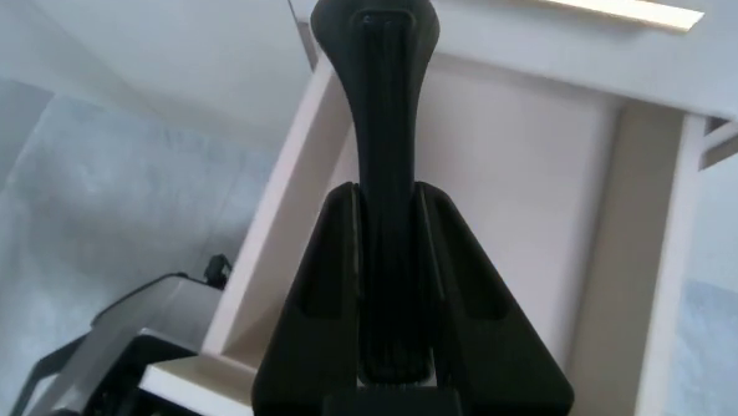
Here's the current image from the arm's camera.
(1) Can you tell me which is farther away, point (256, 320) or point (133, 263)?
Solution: point (133, 263)
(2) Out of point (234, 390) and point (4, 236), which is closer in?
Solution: point (234, 390)
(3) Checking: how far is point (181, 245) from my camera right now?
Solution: 0.893 metres
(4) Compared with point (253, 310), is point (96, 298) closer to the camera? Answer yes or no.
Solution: no
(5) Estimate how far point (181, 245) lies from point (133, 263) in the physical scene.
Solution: 0.120 metres
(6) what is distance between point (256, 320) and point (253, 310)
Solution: 0.012 metres
